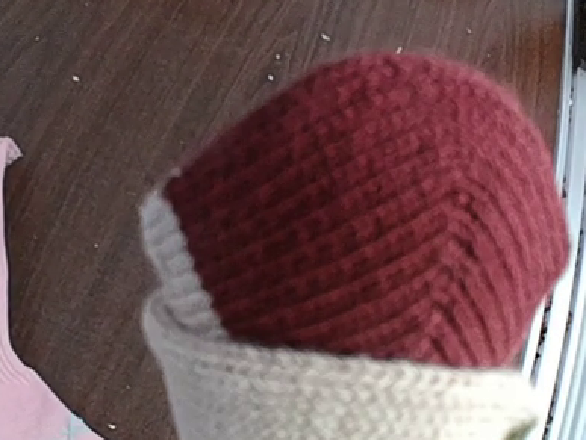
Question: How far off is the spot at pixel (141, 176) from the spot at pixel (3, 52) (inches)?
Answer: 6.3 inches

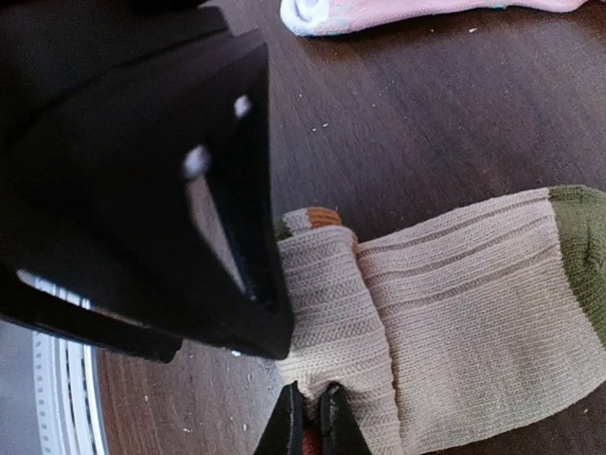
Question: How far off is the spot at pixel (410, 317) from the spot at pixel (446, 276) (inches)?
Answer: 0.7 inches

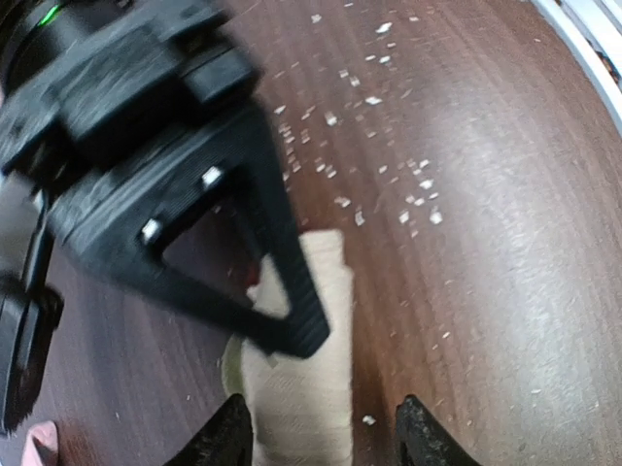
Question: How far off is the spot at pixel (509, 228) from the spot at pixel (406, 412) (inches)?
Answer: 3.3 inches

